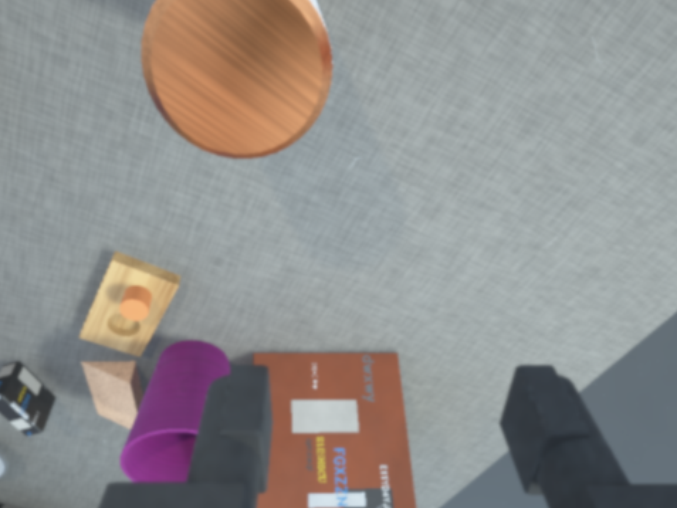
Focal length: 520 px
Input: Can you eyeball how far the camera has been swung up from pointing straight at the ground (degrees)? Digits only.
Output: 36
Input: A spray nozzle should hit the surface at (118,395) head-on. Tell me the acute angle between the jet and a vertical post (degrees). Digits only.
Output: 29
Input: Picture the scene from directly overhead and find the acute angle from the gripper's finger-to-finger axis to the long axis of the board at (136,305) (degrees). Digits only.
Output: 59
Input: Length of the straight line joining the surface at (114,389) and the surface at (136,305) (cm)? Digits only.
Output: 11.2
